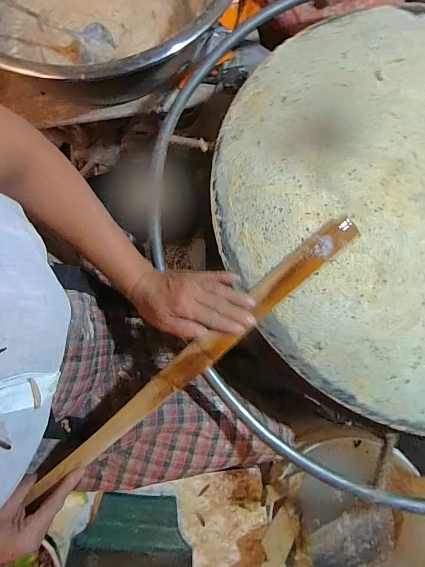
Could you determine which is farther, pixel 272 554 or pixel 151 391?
pixel 272 554

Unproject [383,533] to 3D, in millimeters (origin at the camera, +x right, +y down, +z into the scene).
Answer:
(311, 466, 655)

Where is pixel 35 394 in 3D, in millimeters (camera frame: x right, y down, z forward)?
(-145, 90, 259)

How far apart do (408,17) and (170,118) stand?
41.1cm

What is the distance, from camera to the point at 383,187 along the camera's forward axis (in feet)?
1.616

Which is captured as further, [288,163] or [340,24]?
[340,24]

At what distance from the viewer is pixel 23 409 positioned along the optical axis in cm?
25.1

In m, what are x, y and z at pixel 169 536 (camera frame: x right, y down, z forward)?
(-0.076, 0.416, 0.548)

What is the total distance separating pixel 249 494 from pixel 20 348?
19.39 inches

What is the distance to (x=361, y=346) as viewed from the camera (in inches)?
17.86

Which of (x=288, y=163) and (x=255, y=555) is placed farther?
(x=255, y=555)

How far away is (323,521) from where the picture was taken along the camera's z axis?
2.153ft

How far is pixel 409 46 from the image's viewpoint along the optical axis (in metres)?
0.539

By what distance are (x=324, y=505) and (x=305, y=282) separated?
1.579 feet

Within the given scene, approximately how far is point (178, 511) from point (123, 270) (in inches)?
16.93

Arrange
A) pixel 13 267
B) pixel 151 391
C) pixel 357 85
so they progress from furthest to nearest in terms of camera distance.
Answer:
pixel 357 85
pixel 151 391
pixel 13 267

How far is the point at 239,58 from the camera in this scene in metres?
0.744

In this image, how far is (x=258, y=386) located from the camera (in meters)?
0.848

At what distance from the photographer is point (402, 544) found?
637 millimetres

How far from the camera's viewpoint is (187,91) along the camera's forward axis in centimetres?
52.8

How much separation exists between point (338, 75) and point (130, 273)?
1.425ft

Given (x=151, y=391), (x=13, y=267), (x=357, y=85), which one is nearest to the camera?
(x=13, y=267)

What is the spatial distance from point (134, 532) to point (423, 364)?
1.651ft
